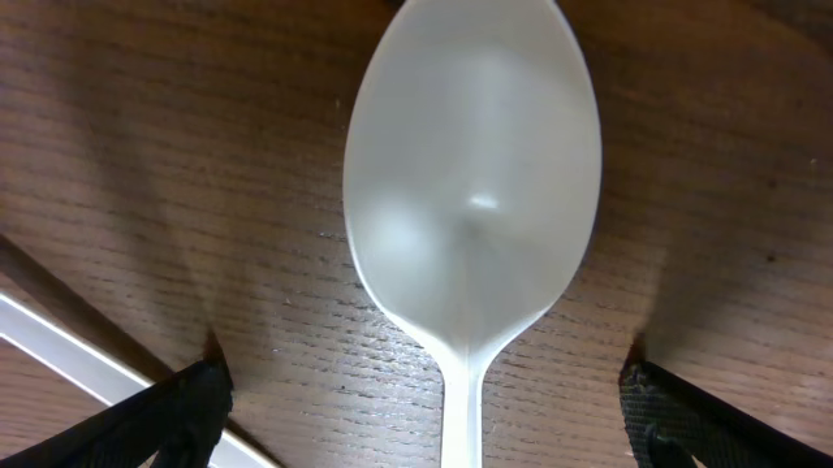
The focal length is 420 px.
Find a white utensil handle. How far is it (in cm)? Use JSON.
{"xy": [464, 381], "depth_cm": 8.5}
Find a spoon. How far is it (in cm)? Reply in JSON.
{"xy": [473, 160], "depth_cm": 6.6}
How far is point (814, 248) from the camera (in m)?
0.078
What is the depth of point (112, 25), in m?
0.061
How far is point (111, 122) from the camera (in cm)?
6.8
